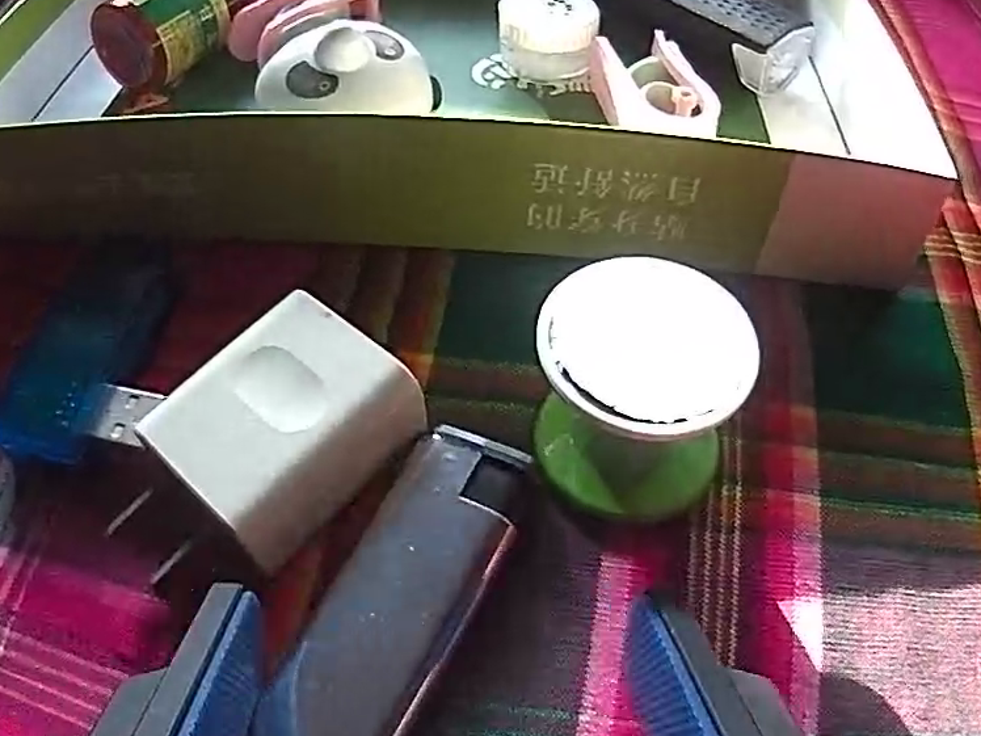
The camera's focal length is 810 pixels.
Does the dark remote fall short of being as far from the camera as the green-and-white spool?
no
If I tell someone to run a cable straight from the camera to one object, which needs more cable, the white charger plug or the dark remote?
the dark remote
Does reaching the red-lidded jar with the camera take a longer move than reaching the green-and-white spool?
yes
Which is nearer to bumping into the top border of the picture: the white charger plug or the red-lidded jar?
the red-lidded jar
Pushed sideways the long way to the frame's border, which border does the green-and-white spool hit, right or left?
left
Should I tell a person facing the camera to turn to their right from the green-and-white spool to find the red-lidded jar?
yes
